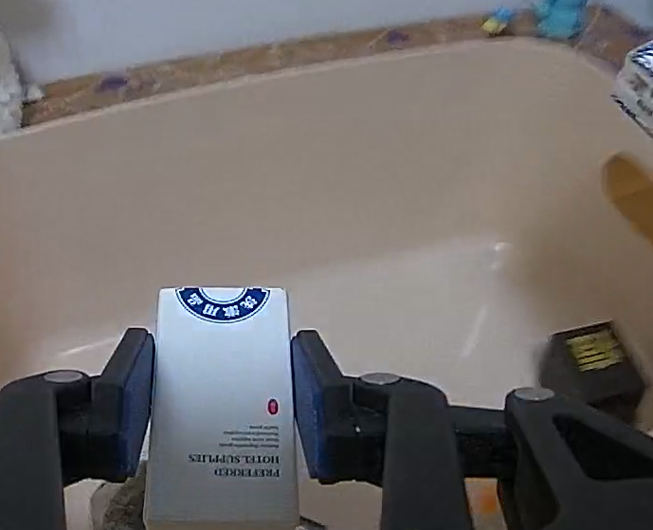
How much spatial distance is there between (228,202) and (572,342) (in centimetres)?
16.7

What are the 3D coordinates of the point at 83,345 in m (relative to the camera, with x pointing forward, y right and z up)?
(0.333, -0.117, -0.041)

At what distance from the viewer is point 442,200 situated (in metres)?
0.368

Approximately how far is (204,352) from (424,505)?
3.36 inches

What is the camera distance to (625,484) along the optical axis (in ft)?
0.241

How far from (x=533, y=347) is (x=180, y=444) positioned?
0.786ft

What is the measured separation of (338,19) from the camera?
62.1cm

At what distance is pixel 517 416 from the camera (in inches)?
3.80

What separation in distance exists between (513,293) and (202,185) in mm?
170

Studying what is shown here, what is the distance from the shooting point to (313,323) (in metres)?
0.350

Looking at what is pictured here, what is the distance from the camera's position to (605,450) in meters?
0.089

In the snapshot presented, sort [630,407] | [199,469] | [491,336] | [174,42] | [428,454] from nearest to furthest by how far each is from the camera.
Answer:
[428,454] → [199,469] → [630,407] → [491,336] → [174,42]

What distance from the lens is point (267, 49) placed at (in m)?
0.600

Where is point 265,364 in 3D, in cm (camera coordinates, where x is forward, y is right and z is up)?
(15.0, -1.3, -2.1)

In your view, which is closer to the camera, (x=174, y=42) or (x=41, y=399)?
(x=41, y=399)

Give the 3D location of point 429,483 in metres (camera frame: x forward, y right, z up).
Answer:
(0.079, 0.012, -0.025)

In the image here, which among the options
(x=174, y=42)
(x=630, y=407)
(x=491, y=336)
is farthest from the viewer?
(x=174, y=42)

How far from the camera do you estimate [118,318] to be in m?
0.337

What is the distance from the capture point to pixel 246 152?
312mm

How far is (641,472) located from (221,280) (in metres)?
0.281

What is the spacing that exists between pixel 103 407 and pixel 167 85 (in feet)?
1.597

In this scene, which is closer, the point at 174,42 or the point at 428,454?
the point at 428,454

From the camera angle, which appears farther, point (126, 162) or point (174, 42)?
point (174, 42)
